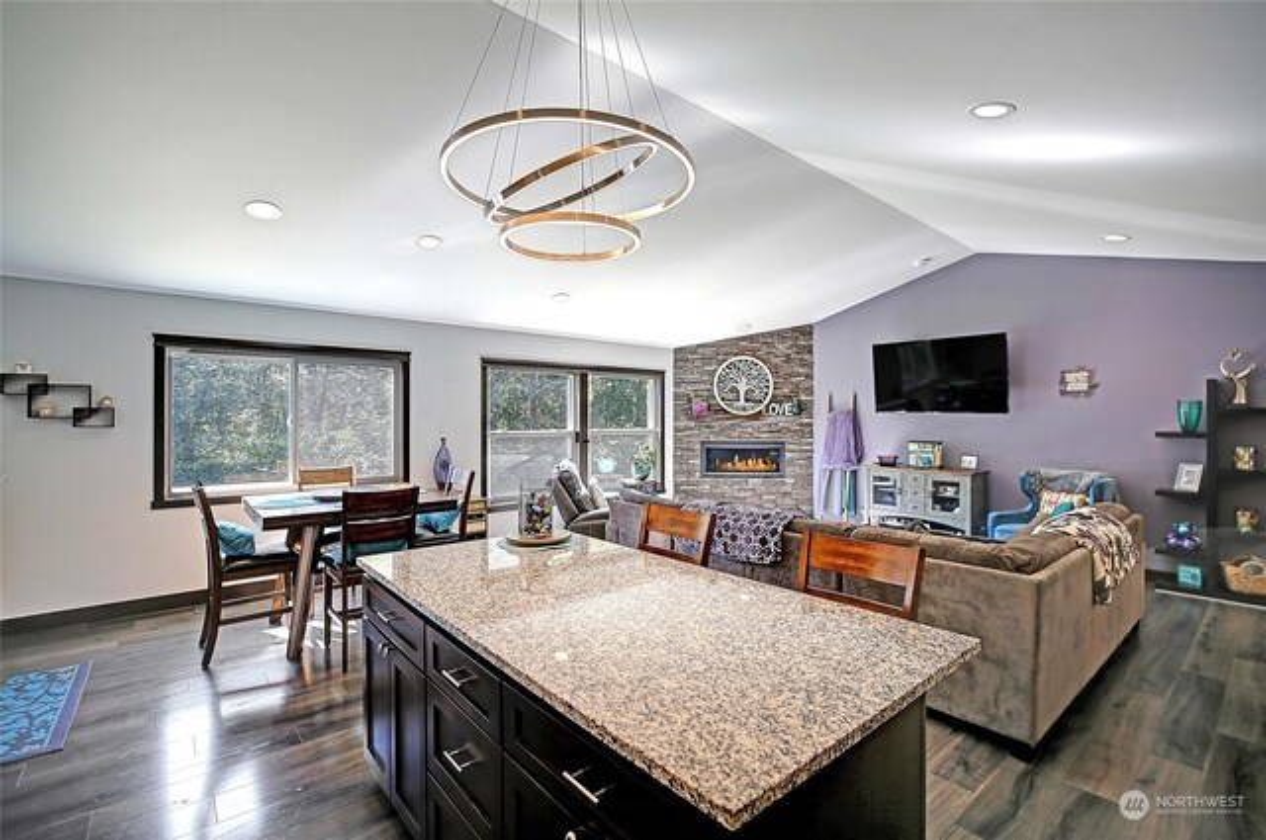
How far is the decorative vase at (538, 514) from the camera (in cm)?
248.2
